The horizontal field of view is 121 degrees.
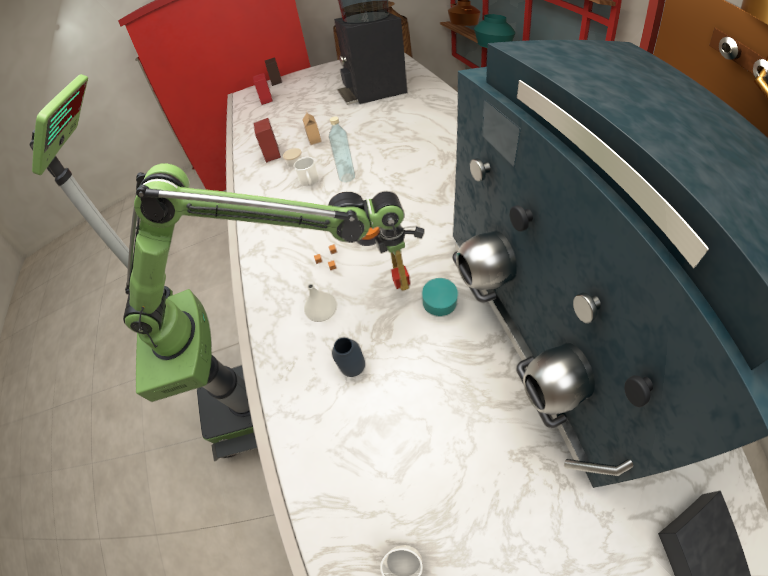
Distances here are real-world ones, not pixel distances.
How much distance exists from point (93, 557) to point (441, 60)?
18.106 ft

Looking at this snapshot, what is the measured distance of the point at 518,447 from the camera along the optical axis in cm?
85.2

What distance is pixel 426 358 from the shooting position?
1029mm

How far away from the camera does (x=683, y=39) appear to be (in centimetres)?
80.9

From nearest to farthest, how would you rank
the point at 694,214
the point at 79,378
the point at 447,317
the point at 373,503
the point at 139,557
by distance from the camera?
1. the point at 694,214
2. the point at 373,503
3. the point at 447,317
4. the point at 139,557
5. the point at 79,378

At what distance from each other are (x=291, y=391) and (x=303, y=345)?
0.497 ft

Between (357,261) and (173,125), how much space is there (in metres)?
2.40

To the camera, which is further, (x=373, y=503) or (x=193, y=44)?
(x=193, y=44)

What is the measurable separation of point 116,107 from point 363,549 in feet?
13.31

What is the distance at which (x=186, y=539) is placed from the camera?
1.51 m

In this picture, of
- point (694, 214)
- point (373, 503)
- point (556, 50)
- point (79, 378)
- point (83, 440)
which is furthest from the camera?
point (79, 378)

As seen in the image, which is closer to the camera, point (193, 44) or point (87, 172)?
point (193, 44)

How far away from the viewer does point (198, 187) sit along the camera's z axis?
10.710 ft

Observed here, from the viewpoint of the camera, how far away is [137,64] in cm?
241.3

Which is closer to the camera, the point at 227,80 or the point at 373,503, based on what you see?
the point at 373,503

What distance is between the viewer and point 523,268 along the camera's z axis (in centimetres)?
84.2

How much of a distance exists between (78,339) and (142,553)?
1.92 meters

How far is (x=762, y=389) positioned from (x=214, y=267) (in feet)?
9.74

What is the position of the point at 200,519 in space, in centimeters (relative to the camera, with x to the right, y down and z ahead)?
(-103.8, 131.0, 158.2)

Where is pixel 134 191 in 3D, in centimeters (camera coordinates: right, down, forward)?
(-289.8, -112.1, 342.8)

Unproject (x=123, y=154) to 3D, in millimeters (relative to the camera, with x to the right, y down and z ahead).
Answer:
(-2815, -1443, 3037)

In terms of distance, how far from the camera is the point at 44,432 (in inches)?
74.26

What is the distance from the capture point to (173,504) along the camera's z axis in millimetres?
1628
